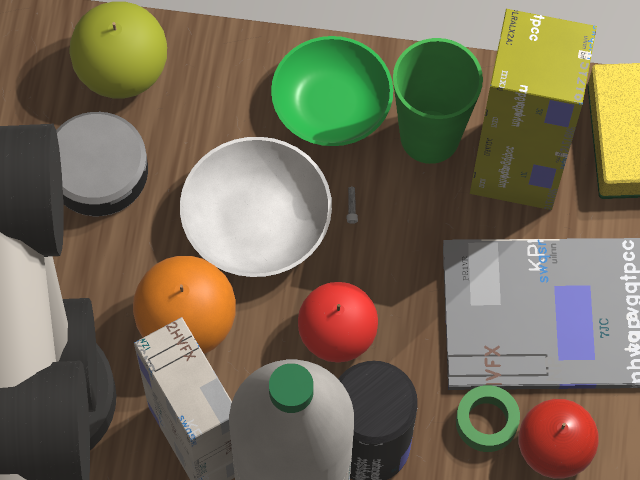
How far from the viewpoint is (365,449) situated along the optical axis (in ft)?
5.298

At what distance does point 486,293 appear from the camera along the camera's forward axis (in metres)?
1.759

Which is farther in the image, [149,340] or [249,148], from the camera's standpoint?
[249,148]

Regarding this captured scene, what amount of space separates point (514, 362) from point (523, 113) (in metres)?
0.221

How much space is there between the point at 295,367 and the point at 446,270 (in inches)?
14.74

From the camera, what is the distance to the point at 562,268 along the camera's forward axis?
1.768m

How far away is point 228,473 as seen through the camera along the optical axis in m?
1.687

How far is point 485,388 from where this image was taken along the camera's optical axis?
171.9 cm

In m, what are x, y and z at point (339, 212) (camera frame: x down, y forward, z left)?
(-0.023, 1.796, -0.017)

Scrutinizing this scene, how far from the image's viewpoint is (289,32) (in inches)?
73.18

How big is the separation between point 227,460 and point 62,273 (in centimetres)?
23.6

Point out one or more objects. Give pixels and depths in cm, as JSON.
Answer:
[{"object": "bottle", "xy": [291, 424], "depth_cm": 143.4}]

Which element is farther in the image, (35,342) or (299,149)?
(299,149)

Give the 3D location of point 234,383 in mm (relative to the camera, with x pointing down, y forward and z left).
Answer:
(118, 1739, 70)

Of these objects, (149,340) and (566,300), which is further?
(566,300)

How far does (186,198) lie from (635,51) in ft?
3.598

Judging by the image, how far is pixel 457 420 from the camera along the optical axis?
1712mm

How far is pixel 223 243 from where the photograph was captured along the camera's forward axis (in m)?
1.778
